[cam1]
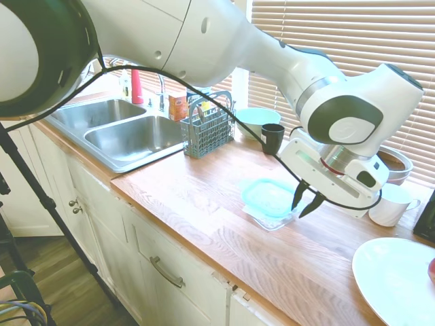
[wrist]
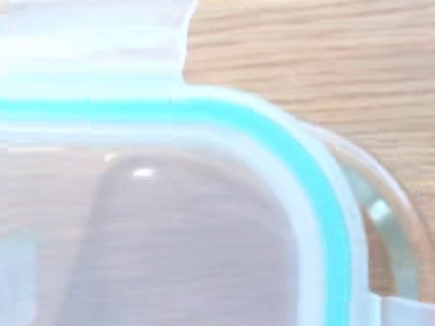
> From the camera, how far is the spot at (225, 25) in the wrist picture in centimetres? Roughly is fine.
22cm.
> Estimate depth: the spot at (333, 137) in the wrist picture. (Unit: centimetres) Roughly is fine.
21cm.
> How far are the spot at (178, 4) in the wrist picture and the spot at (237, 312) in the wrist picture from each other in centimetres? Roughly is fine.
9cm.
